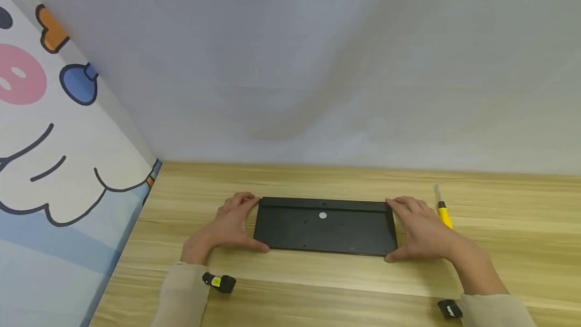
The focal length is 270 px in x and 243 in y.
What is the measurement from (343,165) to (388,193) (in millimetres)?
120

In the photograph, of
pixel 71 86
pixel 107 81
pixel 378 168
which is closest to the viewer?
pixel 71 86

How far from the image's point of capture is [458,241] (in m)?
0.42

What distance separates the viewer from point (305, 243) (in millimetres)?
537

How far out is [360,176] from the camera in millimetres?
626

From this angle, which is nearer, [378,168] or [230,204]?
[230,204]

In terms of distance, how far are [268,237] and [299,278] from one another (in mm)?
109

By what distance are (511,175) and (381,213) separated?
27.5 centimetres

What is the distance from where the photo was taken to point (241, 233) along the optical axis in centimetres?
49.0

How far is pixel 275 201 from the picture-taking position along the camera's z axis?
606 millimetres

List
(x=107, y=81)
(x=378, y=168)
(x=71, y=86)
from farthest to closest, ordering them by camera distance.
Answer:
(x=378, y=168), (x=107, y=81), (x=71, y=86)

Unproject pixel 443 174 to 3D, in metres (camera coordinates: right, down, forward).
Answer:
(0.332, 0.027, 0.605)

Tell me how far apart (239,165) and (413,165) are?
15.68 inches

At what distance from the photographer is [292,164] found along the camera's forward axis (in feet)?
2.12

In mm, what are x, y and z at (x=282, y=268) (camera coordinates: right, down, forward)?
(-16, 221, 504)

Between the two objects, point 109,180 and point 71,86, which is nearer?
point 71,86

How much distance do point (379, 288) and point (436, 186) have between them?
273mm

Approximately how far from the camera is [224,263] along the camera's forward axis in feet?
1.70

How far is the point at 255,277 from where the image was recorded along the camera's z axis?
1.617 feet

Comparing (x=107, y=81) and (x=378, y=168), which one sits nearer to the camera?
(x=107, y=81)

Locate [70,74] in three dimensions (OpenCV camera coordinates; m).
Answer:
(-0.369, -0.165, 0.453)

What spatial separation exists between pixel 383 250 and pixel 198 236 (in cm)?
34.7

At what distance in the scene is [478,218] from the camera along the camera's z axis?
56.3cm
